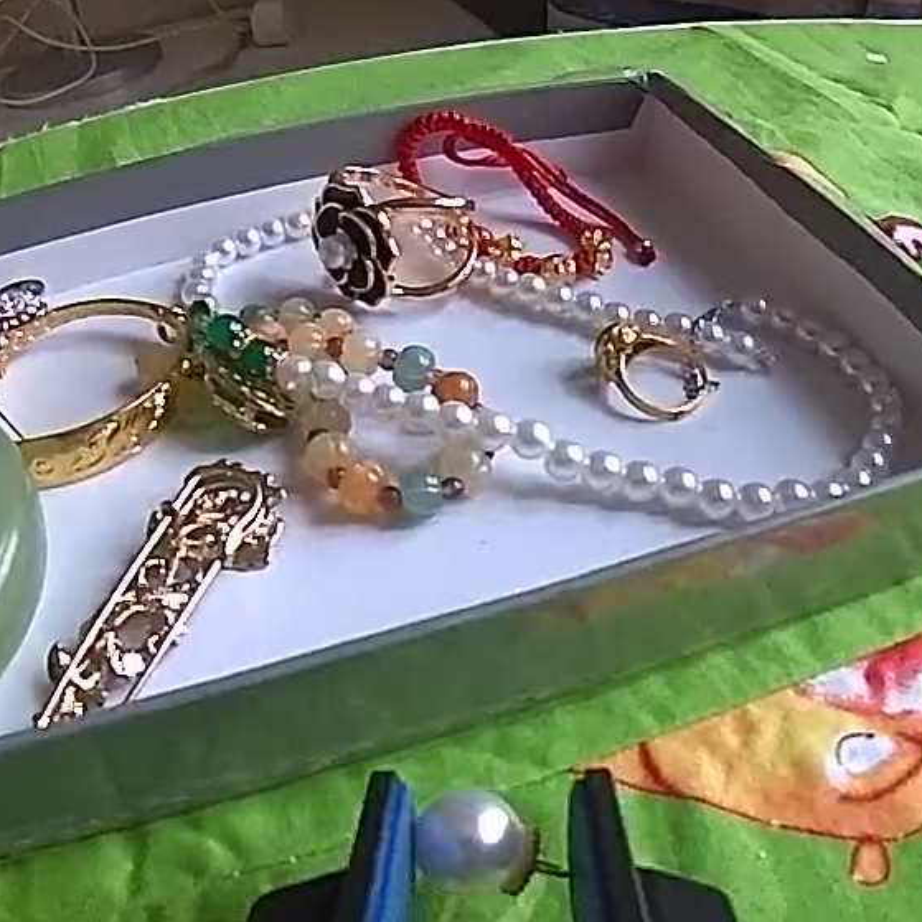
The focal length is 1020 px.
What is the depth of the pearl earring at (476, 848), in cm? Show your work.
Real span ≈ 1.3 cm
Opposite edges: (476, 790), (476, 891)
Span in the image = 891 − 790 = 101 px
Depth = focal length × real span ÷ span in the image = 1020 × 1.3 ÷ 101 = 13.1 cm
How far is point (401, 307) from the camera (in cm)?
23.5
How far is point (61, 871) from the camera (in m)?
0.14
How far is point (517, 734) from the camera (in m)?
0.16
